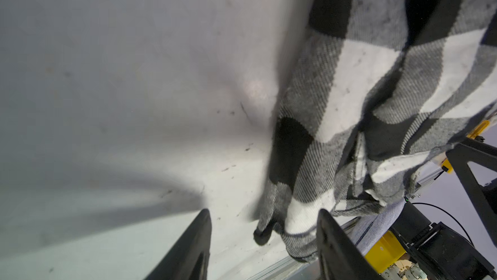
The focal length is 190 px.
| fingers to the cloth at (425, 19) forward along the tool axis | 11 mm. |
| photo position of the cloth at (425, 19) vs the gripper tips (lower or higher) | Higher. |
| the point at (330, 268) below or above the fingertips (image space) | Below. |
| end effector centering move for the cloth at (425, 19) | Right: 57 mm, then up: 85 mm. |
